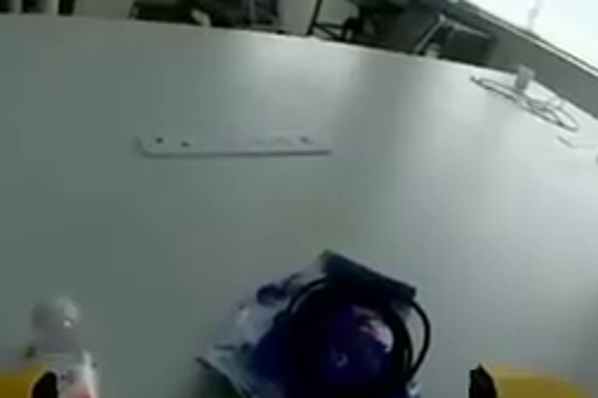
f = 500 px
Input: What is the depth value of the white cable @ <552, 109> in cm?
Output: 154.9 cm
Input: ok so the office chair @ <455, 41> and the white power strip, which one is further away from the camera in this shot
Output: The office chair
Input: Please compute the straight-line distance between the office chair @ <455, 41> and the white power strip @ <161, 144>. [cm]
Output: 227.0 cm
